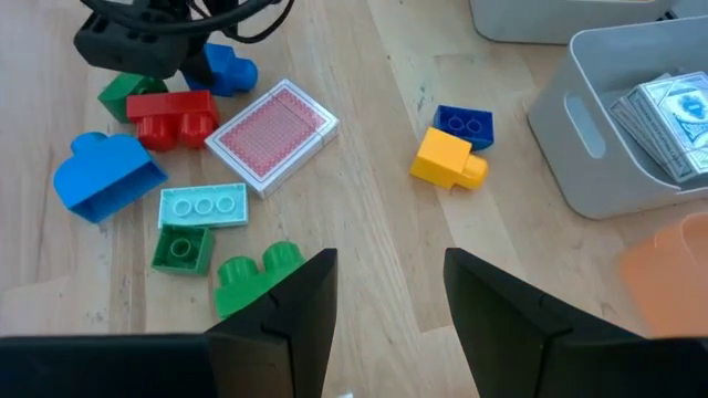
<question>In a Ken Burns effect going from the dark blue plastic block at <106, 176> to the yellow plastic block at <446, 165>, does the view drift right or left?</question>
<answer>right</answer>
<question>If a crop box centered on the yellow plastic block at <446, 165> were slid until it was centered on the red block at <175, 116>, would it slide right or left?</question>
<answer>left</answer>
